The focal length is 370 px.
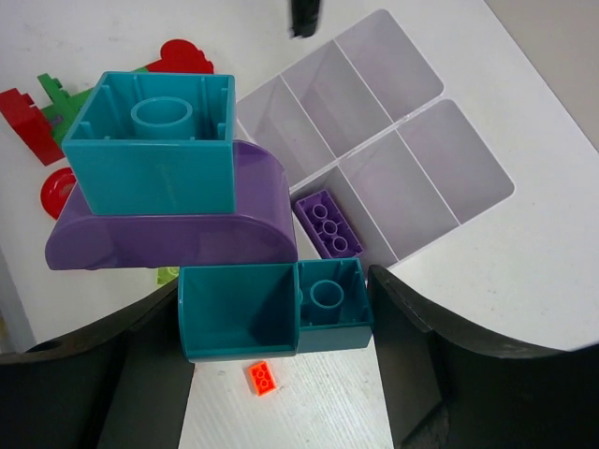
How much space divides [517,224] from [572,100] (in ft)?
0.754

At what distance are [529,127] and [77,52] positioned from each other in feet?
1.838

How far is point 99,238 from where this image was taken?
0.288 ft

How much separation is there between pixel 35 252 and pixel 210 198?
0.308 m

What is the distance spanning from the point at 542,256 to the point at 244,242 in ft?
1.496

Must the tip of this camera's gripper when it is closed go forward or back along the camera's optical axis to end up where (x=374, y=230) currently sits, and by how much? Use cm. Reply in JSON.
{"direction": "forward", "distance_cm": 14.4}

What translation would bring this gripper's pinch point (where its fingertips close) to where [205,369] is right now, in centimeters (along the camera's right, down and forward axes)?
(-7.6, 10.2, 16.3)

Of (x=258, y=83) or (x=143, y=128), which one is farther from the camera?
(x=258, y=83)

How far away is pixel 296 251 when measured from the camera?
10.2 centimetres

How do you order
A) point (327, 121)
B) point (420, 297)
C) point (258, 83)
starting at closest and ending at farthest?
1. point (420, 297)
2. point (327, 121)
3. point (258, 83)

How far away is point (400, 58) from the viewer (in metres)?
0.324

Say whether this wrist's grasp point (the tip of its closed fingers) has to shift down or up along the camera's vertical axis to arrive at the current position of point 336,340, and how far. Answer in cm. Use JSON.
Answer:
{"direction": "down", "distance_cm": 2.4}

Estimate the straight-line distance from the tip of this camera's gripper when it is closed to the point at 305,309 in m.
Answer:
0.016

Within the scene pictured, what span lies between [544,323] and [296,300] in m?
0.416

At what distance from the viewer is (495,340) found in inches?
2.93

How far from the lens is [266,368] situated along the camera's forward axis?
0.314 meters

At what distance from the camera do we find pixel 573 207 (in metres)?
0.474

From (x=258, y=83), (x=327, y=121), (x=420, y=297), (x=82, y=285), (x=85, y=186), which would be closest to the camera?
(x=85, y=186)

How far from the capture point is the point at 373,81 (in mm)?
362

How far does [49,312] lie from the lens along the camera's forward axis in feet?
0.981

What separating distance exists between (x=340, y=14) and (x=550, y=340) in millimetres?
472

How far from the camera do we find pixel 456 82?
1.627ft

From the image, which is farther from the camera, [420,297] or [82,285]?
[82,285]

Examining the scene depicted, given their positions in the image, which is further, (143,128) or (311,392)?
(311,392)

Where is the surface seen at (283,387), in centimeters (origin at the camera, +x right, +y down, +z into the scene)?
(-1.6, 14.1, 32.3)

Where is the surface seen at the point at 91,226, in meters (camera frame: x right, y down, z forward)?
(-0.049, 0.000, 0.085)

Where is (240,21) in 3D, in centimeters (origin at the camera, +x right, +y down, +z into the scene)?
(-7.4, -24.9, 44.3)
